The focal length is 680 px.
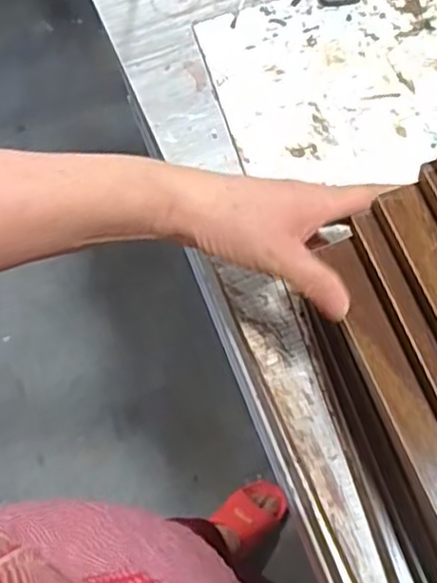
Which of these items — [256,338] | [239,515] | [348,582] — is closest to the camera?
[348,582]

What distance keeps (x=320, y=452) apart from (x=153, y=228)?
0.180 m

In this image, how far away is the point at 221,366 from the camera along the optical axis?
4.748 feet

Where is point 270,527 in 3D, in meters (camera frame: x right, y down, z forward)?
(0.095, 0.423, 1.229)

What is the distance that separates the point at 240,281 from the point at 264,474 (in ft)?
2.920

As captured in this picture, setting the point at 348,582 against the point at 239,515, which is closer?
the point at 348,582

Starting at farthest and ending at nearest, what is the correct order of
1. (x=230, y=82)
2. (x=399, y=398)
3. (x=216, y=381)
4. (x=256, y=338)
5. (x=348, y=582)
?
(x=216, y=381), (x=230, y=82), (x=256, y=338), (x=348, y=582), (x=399, y=398)

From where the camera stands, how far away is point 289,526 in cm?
122.7

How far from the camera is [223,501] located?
1300mm

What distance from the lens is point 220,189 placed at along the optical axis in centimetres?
37.2

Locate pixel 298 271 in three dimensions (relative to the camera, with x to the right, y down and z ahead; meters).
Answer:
(0.044, -0.011, 0.372)

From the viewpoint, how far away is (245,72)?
22.97 inches

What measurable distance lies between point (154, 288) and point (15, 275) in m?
0.324

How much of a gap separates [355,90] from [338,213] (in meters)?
0.219

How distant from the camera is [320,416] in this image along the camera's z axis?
442mm

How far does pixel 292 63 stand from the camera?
23.05 inches

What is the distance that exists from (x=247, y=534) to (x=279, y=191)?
96.5 centimetres

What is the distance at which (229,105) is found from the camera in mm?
571

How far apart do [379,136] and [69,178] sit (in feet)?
0.917

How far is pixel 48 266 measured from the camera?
1.564 metres

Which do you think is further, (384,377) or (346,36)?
(346,36)

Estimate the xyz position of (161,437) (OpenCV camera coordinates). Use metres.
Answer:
(-0.112, 0.295, 1.398)

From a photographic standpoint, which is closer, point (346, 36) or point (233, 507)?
point (346, 36)
